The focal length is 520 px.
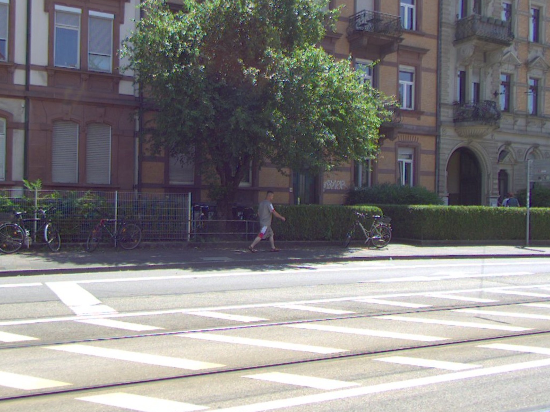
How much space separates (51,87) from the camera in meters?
16.5

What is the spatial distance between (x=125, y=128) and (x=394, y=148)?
1315 centimetres

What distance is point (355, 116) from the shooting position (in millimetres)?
15562

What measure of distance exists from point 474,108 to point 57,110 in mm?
20701

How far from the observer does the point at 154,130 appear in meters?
15.3

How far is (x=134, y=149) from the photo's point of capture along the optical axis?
1837cm

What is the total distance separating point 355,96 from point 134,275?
32.7 ft

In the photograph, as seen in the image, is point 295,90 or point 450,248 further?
point 450,248

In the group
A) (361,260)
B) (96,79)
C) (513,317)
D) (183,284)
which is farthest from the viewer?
(96,79)

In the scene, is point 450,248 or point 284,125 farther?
point 450,248

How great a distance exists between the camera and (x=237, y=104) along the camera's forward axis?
1392 centimetres

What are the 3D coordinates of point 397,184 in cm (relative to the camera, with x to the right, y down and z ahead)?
(518, -92, 2385)

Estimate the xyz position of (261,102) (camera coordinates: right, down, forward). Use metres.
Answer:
(-0.41, -2.87, 15.18)

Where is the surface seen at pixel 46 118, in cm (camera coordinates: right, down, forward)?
(-760, -283, 1651)

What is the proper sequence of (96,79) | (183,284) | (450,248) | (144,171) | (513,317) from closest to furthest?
(513,317) < (183,284) < (450,248) < (96,79) < (144,171)

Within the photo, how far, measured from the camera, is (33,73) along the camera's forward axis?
16212mm

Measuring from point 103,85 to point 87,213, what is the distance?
6.15m

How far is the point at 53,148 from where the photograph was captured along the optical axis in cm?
1681

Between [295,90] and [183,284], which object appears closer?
[183,284]

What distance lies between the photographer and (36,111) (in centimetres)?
1631

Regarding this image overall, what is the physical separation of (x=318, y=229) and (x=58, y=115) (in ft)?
30.5

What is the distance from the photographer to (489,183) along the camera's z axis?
28.6m

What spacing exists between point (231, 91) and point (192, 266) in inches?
221
